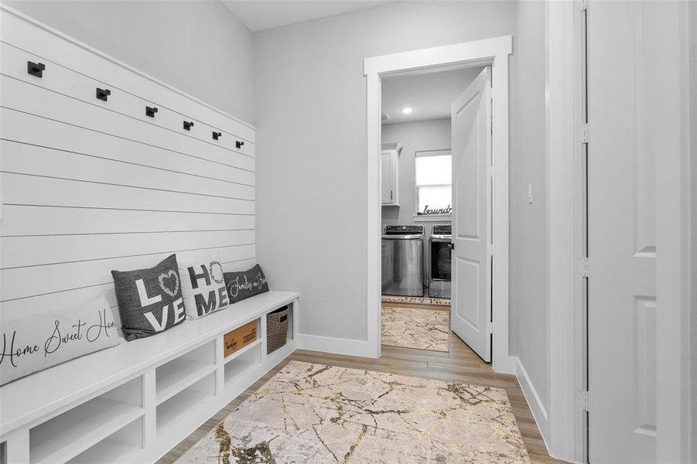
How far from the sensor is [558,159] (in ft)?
5.13

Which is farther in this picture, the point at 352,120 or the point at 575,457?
the point at 352,120

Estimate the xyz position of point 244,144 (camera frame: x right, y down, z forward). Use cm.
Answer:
(-89, -75, 294)

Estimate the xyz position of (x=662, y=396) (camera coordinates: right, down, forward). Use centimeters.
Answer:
(63, 33, 69)

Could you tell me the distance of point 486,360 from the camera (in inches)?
102

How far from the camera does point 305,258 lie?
2.95 m

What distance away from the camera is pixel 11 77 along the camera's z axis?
140cm

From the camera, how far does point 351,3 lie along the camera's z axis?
2719 mm

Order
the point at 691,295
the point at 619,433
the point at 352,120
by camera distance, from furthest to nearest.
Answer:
1. the point at 352,120
2. the point at 619,433
3. the point at 691,295

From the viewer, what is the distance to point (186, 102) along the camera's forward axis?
232 centimetres

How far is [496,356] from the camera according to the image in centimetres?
248

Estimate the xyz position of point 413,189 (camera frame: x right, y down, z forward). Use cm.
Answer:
(108, -70, 572)

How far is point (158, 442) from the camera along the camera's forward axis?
1.55 metres

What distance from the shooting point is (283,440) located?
5.43 feet

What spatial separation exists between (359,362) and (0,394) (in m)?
1.99

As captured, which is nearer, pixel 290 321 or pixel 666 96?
pixel 666 96

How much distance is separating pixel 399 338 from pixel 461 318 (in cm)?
59

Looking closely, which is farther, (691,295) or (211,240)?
(211,240)

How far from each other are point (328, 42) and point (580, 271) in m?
2.52

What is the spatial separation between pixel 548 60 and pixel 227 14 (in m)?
2.44

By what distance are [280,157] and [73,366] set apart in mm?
2082

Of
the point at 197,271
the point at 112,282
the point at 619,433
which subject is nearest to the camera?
the point at 619,433

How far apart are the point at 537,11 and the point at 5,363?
289 centimetres
